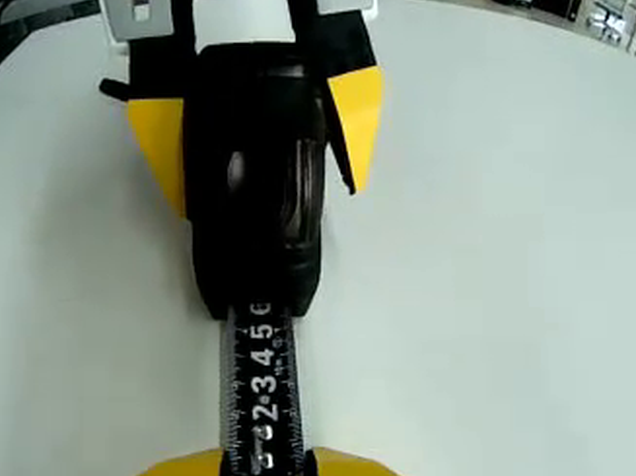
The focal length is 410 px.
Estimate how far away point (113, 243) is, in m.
0.183
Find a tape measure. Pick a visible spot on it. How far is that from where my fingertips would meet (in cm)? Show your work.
Where the fingertips would meet: at (284, 446), depth ≈ 12.5 cm
Tape measure: at (261, 428), depth ≈ 11.7 cm
Forward = object depth - fingertip depth = 11.7 - 12.5 = -0.8 cm
Right of the fingertips ≈ -0.7 cm
Down from the fingertips ≈ -1.0 cm
Total distance = √(forward² + right² + down²) = √((-0.8)² + (-0.7)² + (-1.0)²) = 1.5 cm
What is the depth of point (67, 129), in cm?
25.0
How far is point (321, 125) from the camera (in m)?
0.119
